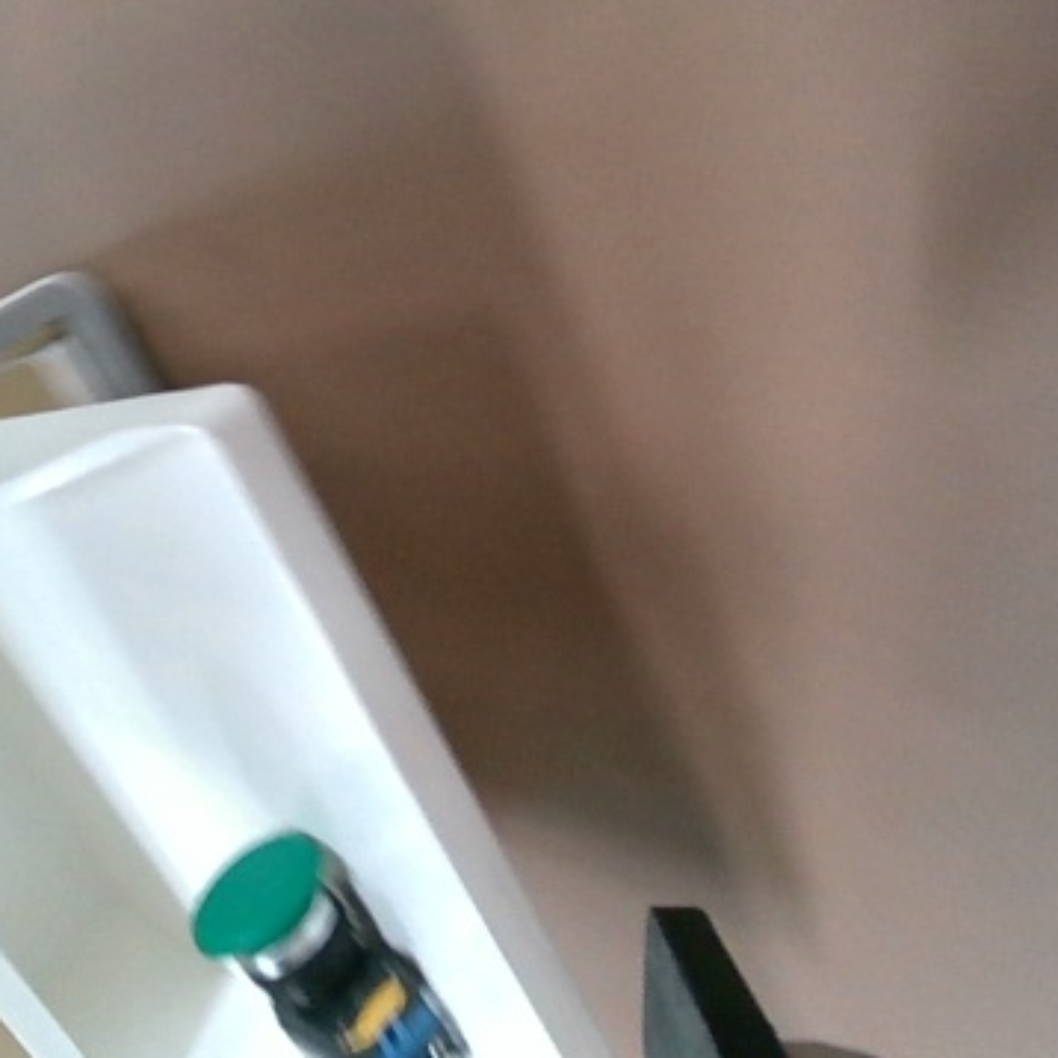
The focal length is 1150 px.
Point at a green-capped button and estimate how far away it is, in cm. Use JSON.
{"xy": [255, 905], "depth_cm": 30.6}
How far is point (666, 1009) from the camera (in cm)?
13.8
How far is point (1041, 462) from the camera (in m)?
0.183
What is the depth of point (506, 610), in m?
0.320
